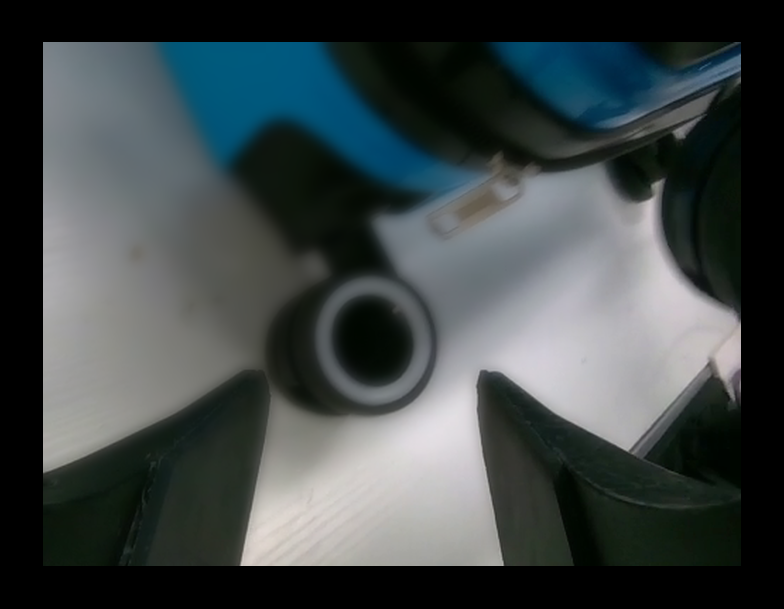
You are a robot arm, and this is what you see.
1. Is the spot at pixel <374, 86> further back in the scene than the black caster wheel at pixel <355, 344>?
Nope.
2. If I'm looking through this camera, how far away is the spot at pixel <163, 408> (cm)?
19.2
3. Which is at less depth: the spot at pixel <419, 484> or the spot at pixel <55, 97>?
spot at pixel <55, 97>
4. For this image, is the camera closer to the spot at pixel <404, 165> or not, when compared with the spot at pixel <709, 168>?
Nope.
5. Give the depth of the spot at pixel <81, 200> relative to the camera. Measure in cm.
19.1
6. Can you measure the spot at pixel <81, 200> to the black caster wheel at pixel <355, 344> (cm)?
10.9
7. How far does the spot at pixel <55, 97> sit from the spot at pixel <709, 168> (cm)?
20.9
